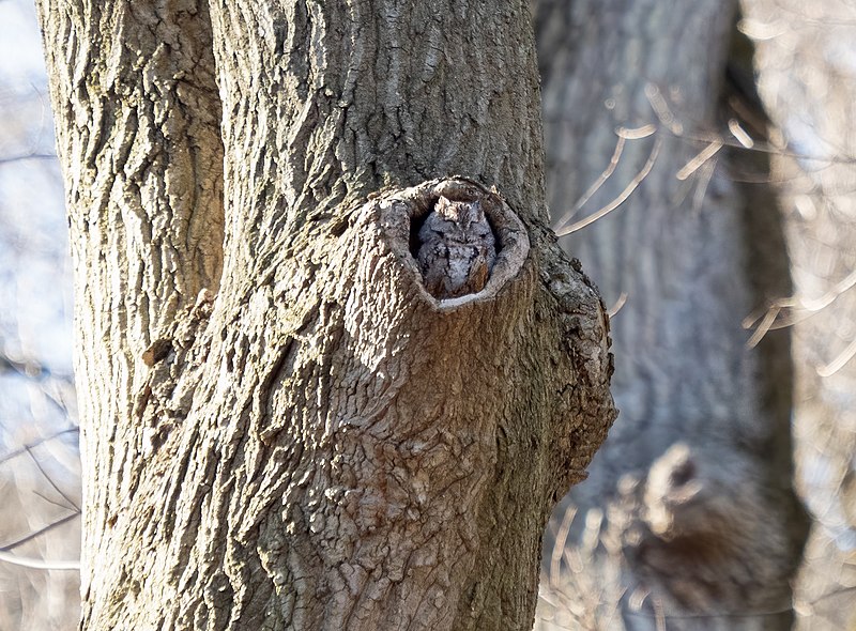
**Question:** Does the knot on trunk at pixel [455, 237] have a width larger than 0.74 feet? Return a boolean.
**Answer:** false

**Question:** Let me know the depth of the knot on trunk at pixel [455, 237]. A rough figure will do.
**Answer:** 6 feet

